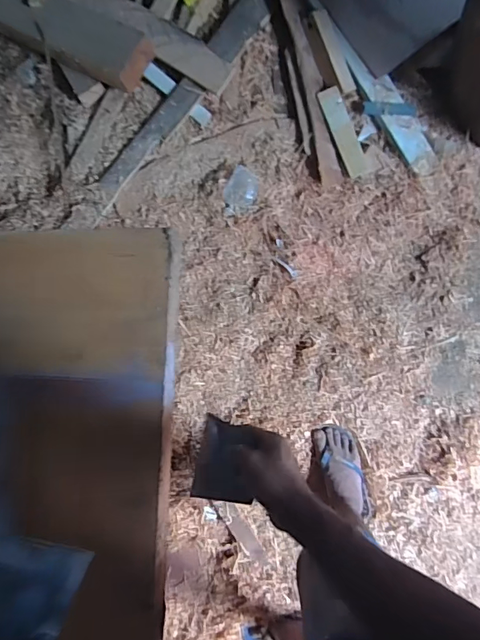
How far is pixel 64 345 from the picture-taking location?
2.010 feet

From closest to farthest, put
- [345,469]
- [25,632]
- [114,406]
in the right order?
[25,632]
[114,406]
[345,469]

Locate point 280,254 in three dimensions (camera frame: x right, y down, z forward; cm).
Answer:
(10.7, -17.6, 118.9)

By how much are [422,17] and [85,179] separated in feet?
3.285

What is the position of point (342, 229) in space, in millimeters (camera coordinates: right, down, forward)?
(278, -247, 1209)

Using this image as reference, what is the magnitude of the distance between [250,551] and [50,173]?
1.189 metres

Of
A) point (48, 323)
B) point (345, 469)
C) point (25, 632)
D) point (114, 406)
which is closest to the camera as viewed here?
point (25, 632)

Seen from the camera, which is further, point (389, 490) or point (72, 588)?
point (389, 490)

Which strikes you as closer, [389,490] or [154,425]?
[154,425]

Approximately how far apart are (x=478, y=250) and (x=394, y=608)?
1106 mm

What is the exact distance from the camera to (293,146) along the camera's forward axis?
120.6 centimetres

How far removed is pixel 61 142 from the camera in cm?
121.1

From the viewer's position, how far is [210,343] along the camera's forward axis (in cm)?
120.8

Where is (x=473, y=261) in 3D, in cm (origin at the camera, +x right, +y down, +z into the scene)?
(65.4, -16.4, 124.7)

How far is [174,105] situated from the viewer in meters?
1.193

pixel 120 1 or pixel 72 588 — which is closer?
pixel 72 588

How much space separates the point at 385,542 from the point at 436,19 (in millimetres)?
1418

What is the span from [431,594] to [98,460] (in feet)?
1.291

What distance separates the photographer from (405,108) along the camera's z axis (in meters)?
1.192

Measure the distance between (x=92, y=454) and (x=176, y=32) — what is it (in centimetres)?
110.7

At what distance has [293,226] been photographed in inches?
46.98

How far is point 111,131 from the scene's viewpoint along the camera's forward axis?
3.940 ft

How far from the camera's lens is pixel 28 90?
4.230 ft
